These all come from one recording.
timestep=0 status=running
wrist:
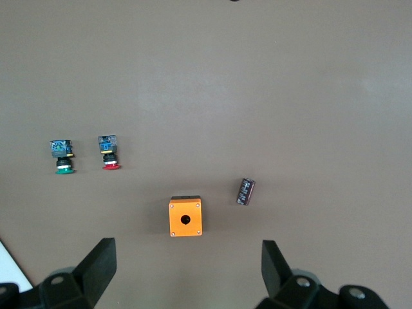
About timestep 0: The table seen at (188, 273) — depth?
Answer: Approx. 64.3 cm.
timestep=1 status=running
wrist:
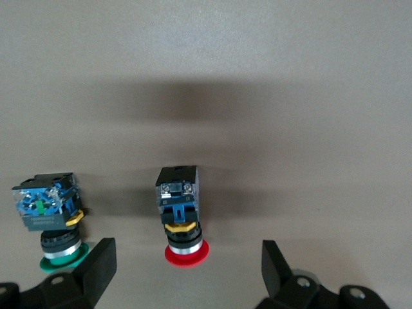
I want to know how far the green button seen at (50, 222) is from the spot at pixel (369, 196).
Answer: Approx. 27.2 cm.
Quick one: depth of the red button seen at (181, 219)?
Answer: Approx. 19.0 cm.
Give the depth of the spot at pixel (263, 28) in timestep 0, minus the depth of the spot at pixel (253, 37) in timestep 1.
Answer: 41.0 cm.
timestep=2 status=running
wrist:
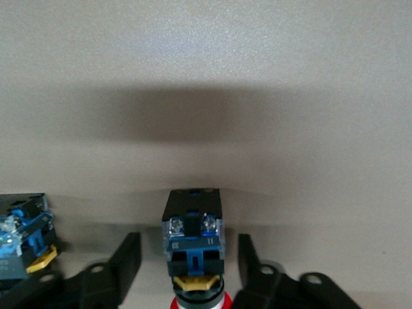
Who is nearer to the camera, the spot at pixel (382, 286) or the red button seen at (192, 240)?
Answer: The red button seen at (192, 240).
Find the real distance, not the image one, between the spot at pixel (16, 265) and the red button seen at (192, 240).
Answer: Approx. 9.7 cm.
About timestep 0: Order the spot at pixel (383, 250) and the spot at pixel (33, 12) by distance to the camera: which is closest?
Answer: The spot at pixel (33, 12).
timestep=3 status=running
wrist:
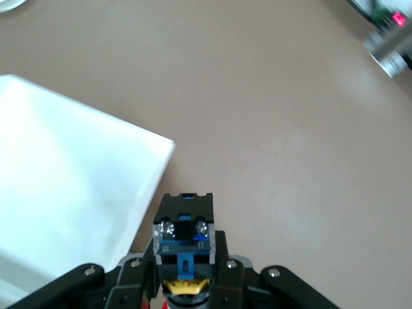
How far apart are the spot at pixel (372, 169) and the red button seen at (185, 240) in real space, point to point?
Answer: Approx. 44.3 cm.
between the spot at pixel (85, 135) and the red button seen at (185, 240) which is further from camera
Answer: The spot at pixel (85, 135).
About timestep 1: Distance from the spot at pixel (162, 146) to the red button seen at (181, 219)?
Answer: Approx. 6.1 cm.
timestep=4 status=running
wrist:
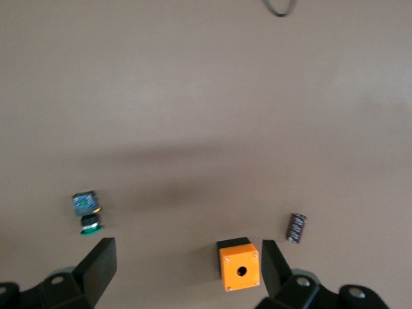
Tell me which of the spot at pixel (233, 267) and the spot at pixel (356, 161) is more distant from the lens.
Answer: The spot at pixel (356, 161).
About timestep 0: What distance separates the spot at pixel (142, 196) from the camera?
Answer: Approx. 61.6 cm.
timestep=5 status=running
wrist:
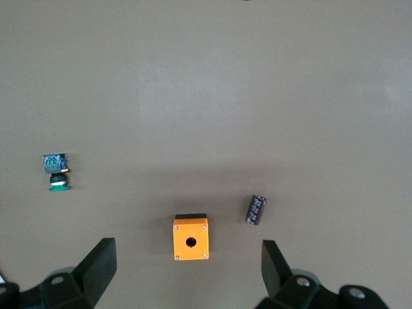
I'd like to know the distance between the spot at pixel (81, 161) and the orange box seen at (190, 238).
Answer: Approx. 29.3 cm.
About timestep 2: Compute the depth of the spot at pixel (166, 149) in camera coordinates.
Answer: Approx. 14.3 cm.
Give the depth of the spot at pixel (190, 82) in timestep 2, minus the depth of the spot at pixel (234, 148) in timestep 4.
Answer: -39.1 cm.
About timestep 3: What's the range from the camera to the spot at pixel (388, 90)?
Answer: Approx. 45.8 cm.
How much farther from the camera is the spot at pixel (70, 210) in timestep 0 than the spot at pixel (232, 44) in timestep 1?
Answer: 43.1 cm.
